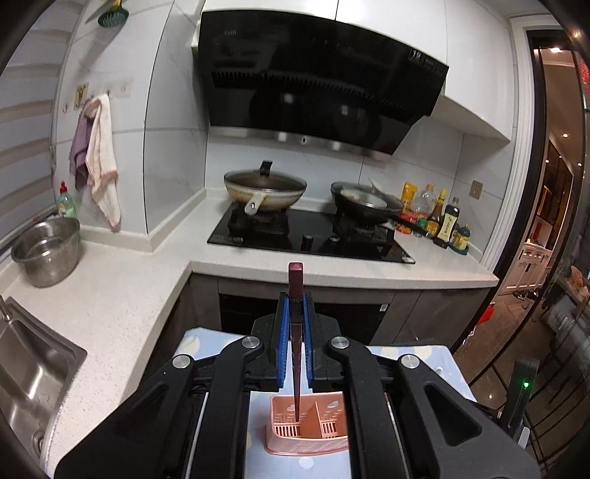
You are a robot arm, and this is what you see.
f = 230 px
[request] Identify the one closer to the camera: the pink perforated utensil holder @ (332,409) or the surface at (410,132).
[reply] pink perforated utensil holder @ (332,409)
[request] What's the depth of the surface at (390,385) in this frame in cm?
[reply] 6.1
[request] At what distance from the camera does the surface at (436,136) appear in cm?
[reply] 102.6
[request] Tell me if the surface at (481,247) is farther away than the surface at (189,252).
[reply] Yes
